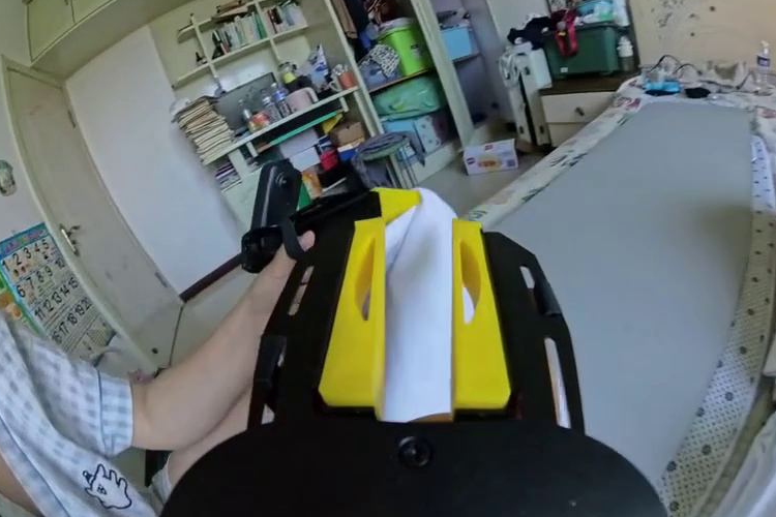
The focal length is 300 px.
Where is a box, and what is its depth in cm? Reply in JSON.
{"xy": [489, 157], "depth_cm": 305.7}
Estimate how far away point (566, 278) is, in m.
0.62
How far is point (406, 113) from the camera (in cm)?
328.1
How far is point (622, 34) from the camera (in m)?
2.00
